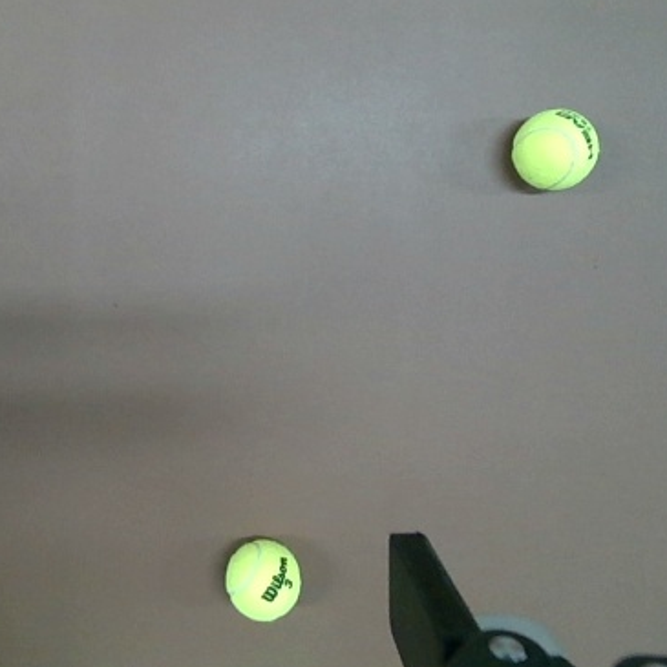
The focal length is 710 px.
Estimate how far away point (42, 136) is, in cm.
62.4
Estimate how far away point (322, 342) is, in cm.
64.5
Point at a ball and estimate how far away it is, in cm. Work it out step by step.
Position in the image: (556, 143)
Endpoints: (555, 110), (555, 189)
Span in pixels = 189 - 110 = 79 px
True span ≈ 6.3 cm
Depth = focal length × true span / span in pixels = 710 × 6.3 / 79 = 56.6 cm
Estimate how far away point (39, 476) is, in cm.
66.3
